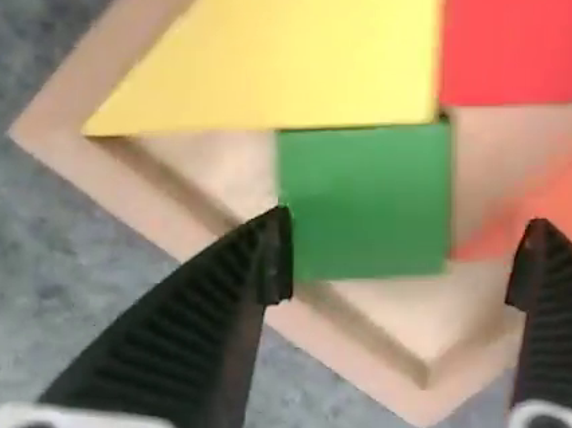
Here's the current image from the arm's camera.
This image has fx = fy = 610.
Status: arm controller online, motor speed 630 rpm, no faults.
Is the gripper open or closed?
The gripper is open, with a wide gap between its two sides.
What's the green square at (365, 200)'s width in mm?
roughly 35 mm
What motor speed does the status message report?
630 rpm
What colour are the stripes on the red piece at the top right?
The red piece has no stripes; it is plain red.
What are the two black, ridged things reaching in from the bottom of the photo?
They are the fingers of the gripper.
